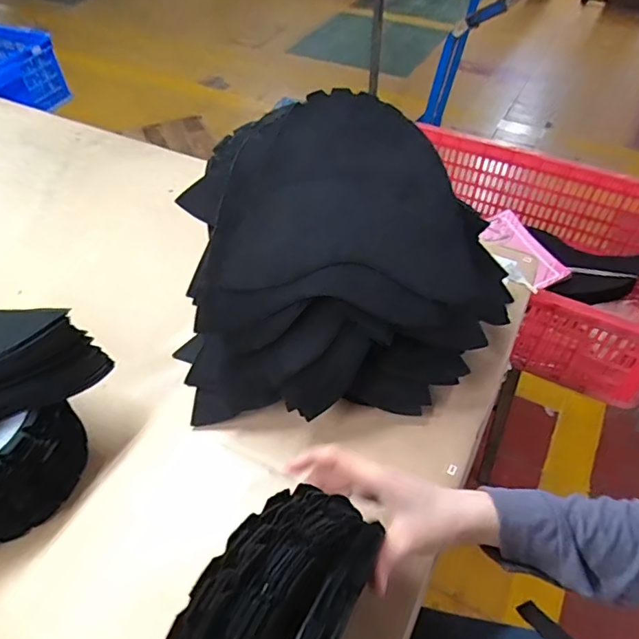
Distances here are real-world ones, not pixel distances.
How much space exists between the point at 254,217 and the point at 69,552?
1.209ft

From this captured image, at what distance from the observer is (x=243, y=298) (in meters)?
0.491

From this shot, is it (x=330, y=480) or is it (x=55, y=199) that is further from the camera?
(x=55, y=199)

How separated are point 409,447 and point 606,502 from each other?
0.190m

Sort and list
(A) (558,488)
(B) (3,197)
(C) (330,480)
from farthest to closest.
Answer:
1. (A) (558,488)
2. (B) (3,197)
3. (C) (330,480)

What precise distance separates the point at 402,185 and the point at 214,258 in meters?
0.200

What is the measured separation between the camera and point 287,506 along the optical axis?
0.979 ft

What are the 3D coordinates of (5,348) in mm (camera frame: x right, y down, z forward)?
(-286, 26, 464)

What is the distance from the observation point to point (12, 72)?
4.373 ft

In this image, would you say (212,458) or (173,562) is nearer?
(173,562)

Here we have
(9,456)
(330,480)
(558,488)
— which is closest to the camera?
(330,480)

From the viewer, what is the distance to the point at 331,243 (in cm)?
49.3

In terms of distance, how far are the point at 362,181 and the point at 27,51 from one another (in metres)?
1.325

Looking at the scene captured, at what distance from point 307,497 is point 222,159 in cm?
35.0

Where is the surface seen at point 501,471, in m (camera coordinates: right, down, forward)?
(0.495, 0.415, 1.397)

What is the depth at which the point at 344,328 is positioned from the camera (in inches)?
19.87

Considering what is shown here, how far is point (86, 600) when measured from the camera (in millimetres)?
463

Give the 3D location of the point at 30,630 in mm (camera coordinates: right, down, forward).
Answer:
(-253, 273, 444)

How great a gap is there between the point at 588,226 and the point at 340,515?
1013 millimetres

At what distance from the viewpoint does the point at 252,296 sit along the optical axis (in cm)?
49.0

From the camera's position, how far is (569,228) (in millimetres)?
1122

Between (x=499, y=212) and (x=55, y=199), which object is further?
(x=499, y=212)

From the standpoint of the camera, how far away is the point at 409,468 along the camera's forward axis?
0.534 meters
